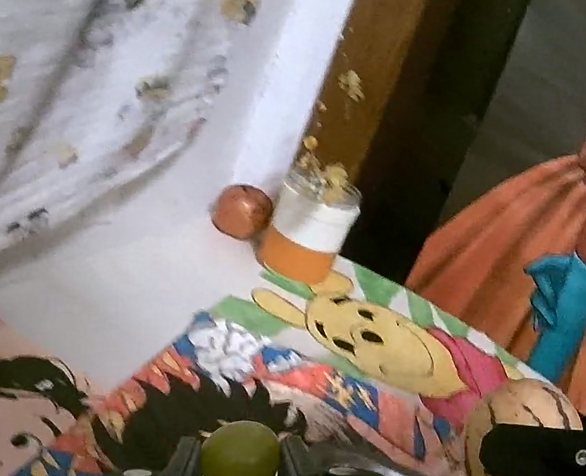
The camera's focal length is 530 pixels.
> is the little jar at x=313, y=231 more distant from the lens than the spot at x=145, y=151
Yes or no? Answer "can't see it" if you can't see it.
Yes.
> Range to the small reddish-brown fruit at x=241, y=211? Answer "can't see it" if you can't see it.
55.9 cm.
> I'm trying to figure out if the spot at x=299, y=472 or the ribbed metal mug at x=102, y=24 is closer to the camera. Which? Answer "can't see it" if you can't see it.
can't see it
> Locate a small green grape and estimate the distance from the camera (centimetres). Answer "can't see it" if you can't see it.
x=239, y=458, 13.6 cm
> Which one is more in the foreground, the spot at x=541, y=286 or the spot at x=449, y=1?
The spot at x=449, y=1.
